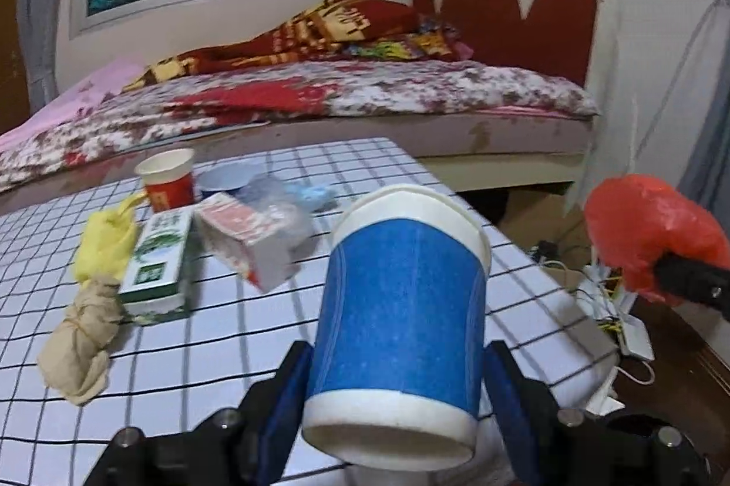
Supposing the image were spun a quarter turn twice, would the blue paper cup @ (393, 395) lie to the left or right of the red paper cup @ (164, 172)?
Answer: left
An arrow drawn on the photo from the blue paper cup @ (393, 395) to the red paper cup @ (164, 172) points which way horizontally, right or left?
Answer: left
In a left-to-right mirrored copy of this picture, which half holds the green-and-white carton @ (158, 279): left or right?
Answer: right
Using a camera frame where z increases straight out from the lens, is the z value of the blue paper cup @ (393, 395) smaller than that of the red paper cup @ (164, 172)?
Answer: yes
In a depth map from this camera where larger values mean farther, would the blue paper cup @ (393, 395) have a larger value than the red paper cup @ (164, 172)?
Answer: no
